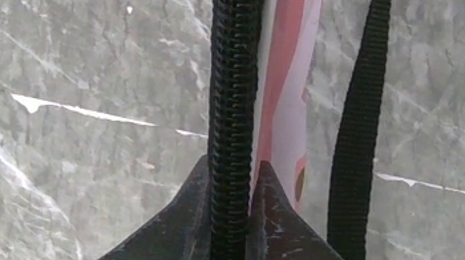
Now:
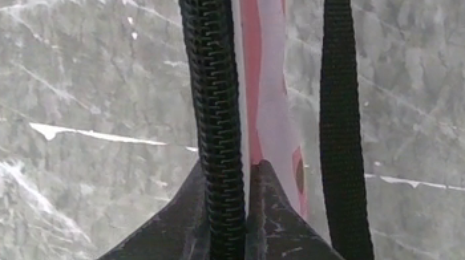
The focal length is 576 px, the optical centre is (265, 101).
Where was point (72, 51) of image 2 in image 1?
[62, 21]
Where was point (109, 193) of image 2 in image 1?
[92, 172]
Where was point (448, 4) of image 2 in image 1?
[459, 1]
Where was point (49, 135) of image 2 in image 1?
[32, 108]
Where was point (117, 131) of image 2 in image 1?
[105, 109]
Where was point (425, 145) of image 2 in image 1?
[425, 144]
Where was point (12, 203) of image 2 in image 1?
out of view
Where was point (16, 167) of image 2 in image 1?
out of view
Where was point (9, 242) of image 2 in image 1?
out of view
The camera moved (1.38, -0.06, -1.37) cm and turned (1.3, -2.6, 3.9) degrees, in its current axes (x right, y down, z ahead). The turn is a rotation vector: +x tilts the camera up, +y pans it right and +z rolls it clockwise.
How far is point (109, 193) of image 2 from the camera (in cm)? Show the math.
Same point in image 1: (92, 172)
Lens distortion: small
Corrected for the turn = (92, 172) rotated by (-1.3, 2.6, -3.9) degrees = (125, 195)
Shift in x = 125 - 109 = 16 px
Pixels from centre = 125 - 265 = -140 px
Depth = (focal length × move right - pixels from centre × move ahead) / shift = (576 × 1.38 - (-140) × (-1.37)) / 16 = (794.88 - 191.8) / 16 = 603.08 / 16 = 37.7 cm
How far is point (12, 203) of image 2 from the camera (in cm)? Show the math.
Same point in image 1: out of view, so can't triangulate
Estimated depth ≈ 40.1 cm
